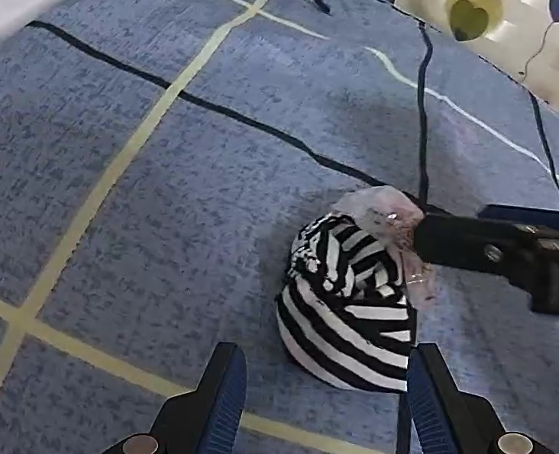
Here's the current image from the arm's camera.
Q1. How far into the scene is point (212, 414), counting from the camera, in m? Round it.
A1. Point (212, 414) is at a depth of 0.09m.

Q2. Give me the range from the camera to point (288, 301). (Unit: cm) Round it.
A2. The camera is separated from point (288, 301) by 18cm.

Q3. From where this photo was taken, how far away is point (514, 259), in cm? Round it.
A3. Along the camera's viewing axis, point (514, 259) is 13cm out.

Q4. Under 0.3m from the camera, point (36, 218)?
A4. Yes

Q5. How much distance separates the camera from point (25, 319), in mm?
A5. Looking through the camera, point (25, 319) is about 157mm away.

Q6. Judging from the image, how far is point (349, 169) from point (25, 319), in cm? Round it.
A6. The distance separating point (349, 169) and point (25, 319) is roughly 19cm.

